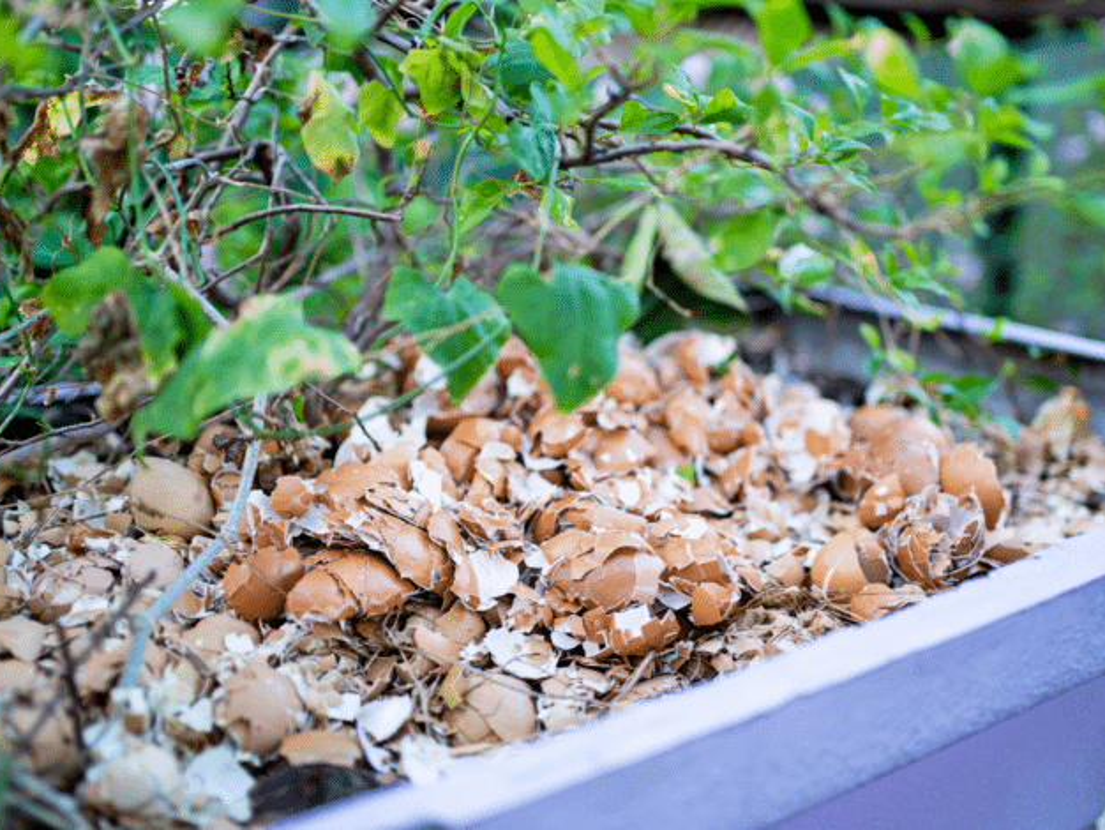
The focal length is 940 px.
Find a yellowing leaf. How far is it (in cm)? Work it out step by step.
Location: (327, 129)
Edges: (313, 69), (339, 179)
Size in pixels = sqrt((339 - 313)**2 + (179 - 69)**2) = 113 px
True size ~ 5.2 cm
Distance = focal length * true size / size in pixels = 940 * 5.2 / 113 = 43.3 cm
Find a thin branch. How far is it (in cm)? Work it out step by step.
Location: (302, 211)
Edges: (207, 237), (399, 216)
Size in pixels = sqrt((399 - 207)**2 + (237 - 216)**2) = 193 px
True size ~ 9.4 cm
Distance = focal length * true size / size in pixels = 940 * 9.4 / 193 = 45.8 cm
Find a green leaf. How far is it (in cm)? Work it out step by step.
Location: (244, 366)
Edges: (131, 421), (338, 332)
Size in pixels = sqrt((338 - 131)**2 + (421 - 332)**2) = 225 px
True size ~ 7.7 cm
Distance = focal length * true size / size in pixels = 940 * 7.7 / 225 = 32.2 cm
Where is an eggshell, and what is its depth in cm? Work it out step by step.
Location: (136, 786)
Edges: (78, 792), (184, 784)
Size in pixels = sqrt((184 - 78)**2 + (792 - 784)**2) = 106 px
True size ~ 3.7 cm
Distance = focal length * true size / size in pixels = 940 * 3.7 / 106 = 32.8 cm
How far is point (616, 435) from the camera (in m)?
0.60
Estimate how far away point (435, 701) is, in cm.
42.8
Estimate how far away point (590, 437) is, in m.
0.60
